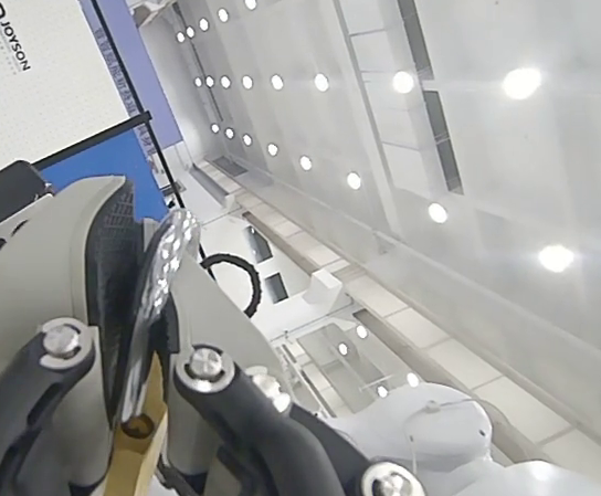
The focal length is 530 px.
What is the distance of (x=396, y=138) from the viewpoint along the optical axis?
6055mm

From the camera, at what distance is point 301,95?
7.08 metres

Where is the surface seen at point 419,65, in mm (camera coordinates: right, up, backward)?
(1112, 1750, -5491)

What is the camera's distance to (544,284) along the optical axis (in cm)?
533.5

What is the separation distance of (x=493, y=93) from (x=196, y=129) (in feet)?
14.80

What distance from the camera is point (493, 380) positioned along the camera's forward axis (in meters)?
6.08

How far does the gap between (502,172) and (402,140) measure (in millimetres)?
1164

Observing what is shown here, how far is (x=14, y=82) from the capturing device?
2.70 metres

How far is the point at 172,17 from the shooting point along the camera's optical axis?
736.9cm

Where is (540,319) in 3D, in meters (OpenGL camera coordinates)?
(2.128, -0.650, -5.528)

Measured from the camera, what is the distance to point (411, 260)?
6.70 m

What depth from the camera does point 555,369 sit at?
5.67 metres
